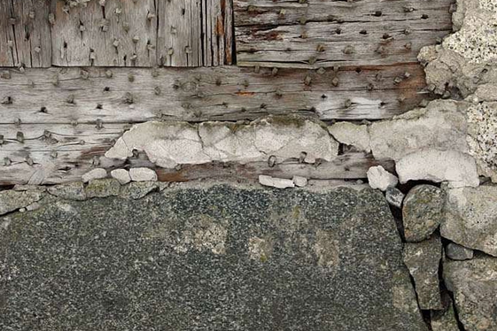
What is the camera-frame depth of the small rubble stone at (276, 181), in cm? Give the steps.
Opposite edges: (258, 179), (295, 185)
Real span across the view ≈ 12.7 cm
Span in the image = √((295 - 258)² + (185 - 179)²) = 37 px
Focal length ≈ 710 px
Depth = focal length × real span / span in the image = 710 × 12.7 / 37 = 243.7 cm
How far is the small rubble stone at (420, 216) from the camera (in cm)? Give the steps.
Opposite edges: (422, 183), (422, 240)
Real span across the view ≈ 18.9 cm
Span in the image = 240 - 183 = 57 px
Depth = focal length × real span / span in the image = 710 × 18.9 / 57 = 235.4 cm
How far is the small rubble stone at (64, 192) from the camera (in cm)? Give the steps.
Opposite edges: (47, 191), (84, 191)
Real span across the view ≈ 12.4 cm
Span in the image = 84 - 47 = 37 px
Depth = focal length × real span / span in the image = 710 × 12.4 / 37 = 237.9 cm
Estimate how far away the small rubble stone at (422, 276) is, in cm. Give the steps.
Opposite edges: (423, 240), (425, 311)
Real span across the view ≈ 23.5 cm
Span in the image = √((425 - 423)² + (311 - 240)²) = 71 px
Depth = focal length × real span / span in the image = 710 × 23.5 / 71 = 235.0 cm
